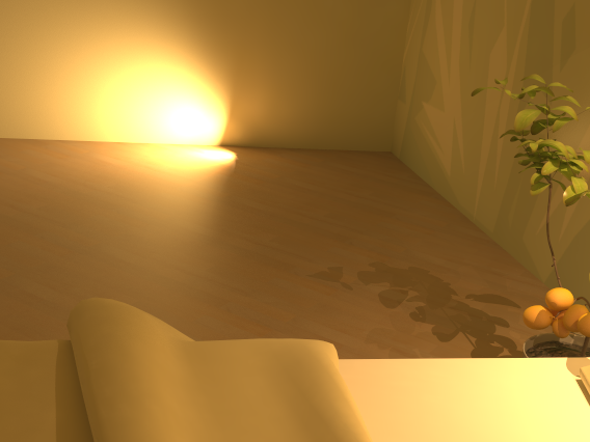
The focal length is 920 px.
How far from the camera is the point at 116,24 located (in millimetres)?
4182

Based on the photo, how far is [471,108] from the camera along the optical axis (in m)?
3.82

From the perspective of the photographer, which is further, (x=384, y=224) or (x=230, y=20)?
(x=230, y=20)

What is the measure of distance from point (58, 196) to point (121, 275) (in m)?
0.78

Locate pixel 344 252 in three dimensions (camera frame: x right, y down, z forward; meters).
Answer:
(0.17, 0.11, 3.34)

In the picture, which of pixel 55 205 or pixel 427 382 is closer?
pixel 427 382

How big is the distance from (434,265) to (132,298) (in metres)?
1.12

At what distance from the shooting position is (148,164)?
4.09 meters

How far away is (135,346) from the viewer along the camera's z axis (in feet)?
4.93

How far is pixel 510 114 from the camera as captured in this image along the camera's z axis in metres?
3.49

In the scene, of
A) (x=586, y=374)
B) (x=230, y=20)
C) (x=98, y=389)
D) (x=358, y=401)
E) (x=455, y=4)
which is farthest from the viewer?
(x=230, y=20)

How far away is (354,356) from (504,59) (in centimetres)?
150

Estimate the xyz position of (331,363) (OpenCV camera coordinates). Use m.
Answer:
(0.06, 0.24, 1.58)

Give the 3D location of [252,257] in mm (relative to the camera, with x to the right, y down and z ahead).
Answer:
(-146, 126, 3195)

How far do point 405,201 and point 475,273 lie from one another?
0.75 metres

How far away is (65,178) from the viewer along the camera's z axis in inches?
149

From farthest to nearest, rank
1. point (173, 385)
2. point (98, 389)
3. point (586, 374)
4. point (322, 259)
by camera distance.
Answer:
point (322, 259)
point (586, 374)
point (173, 385)
point (98, 389)

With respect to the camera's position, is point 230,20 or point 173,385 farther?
point 230,20

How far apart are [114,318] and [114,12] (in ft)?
9.37

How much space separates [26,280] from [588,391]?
1.74 metres

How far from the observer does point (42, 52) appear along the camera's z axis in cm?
415

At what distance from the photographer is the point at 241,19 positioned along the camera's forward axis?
14.1ft

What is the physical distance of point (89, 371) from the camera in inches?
56.0
